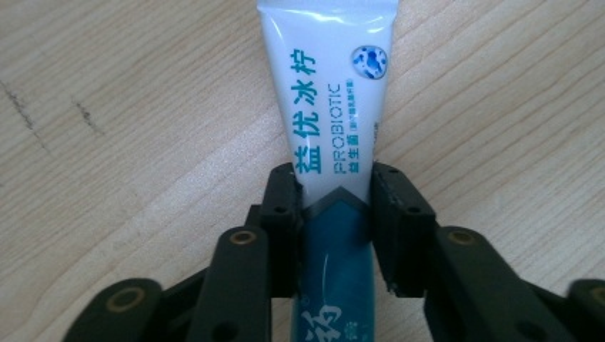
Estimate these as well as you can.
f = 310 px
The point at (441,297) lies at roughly 6.5 cm from the camera.
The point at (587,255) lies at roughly 11.1 cm from the camera.
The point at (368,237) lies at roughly 8.7 cm from the camera.
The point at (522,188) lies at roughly 11.1 cm from the camera.
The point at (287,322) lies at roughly 10.2 cm from the camera.
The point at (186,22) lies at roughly 11.3 cm from the camera.
